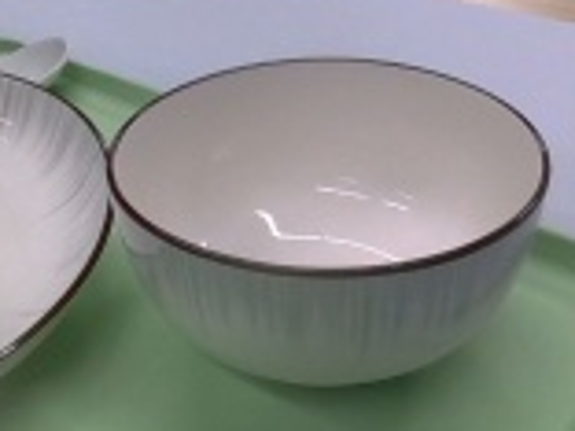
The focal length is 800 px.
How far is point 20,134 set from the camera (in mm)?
296

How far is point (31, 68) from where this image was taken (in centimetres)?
39.1

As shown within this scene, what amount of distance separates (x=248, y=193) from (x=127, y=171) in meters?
0.05

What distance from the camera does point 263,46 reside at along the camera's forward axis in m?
0.46

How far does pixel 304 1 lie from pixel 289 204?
0.28 meters

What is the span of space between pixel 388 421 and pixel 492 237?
0.218 ft

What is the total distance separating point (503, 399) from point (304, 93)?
11.2 cm

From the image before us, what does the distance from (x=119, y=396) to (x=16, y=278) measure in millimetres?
60

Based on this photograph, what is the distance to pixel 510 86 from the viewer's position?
40.4 cm

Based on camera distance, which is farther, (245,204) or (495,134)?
(245,204)

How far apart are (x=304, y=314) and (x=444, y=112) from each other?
0.09 metres

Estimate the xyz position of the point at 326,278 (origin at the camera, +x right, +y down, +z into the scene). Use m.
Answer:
(0.008, 0.014, 0.179)

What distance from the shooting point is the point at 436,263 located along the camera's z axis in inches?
7.19

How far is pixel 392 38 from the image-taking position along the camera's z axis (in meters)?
0.46

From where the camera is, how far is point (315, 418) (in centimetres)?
22.6

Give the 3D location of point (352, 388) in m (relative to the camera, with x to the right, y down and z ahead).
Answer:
(0.018, 0.050, 0.234)

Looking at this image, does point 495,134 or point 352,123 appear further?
point 352,123

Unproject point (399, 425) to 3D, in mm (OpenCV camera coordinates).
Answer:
(30, 58, 223)

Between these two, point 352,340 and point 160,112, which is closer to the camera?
point 352,340

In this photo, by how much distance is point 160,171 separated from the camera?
0.24m

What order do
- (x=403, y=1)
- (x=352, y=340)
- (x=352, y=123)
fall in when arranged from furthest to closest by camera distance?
(x=403, y=1) → (x=352, y=123) → (x=352, y=340)

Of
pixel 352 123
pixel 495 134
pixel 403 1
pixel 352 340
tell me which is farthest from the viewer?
pixel 403 1

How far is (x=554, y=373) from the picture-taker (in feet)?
0.78
